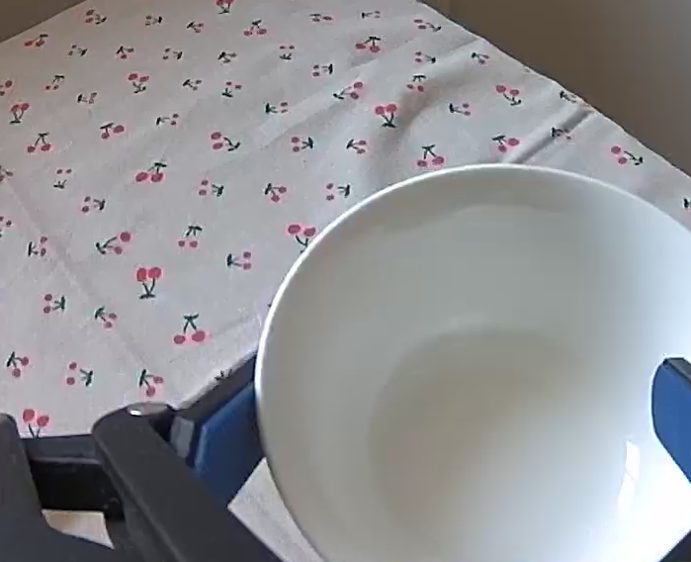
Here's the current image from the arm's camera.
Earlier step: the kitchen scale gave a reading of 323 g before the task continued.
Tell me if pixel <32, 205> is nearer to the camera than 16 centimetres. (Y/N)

N

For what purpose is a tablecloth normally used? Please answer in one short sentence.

It is normally used to cover and protect or decorate a table.

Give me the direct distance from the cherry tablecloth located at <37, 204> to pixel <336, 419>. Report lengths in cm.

~26.2 centimetres

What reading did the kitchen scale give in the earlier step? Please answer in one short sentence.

The kitchen scale gave a reading of 323 g.

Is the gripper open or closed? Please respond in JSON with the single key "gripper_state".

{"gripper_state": "open"}

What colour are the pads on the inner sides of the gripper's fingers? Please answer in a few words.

Dark blue.

